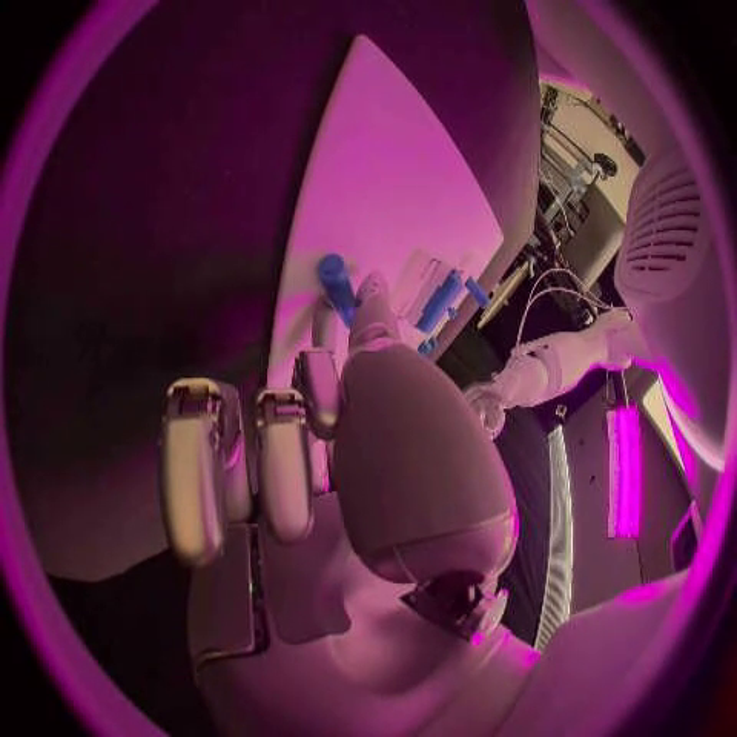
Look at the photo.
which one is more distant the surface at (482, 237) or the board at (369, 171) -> The surface at (482, 237).
